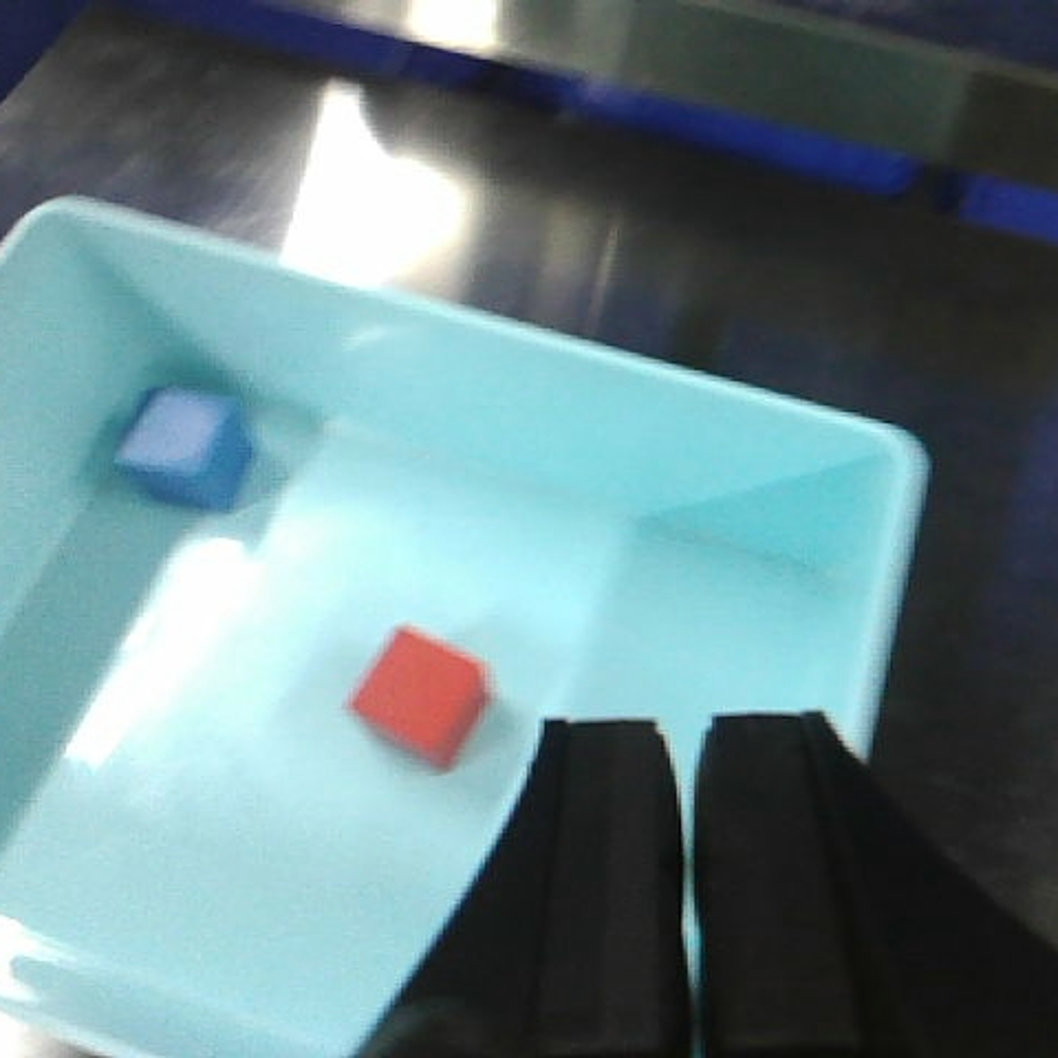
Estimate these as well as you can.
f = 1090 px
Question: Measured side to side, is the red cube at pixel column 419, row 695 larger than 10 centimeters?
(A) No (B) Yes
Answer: (A) No

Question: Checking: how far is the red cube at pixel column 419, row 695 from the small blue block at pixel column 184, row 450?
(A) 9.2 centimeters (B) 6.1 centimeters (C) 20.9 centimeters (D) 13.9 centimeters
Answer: (D) 13.9 centimeters

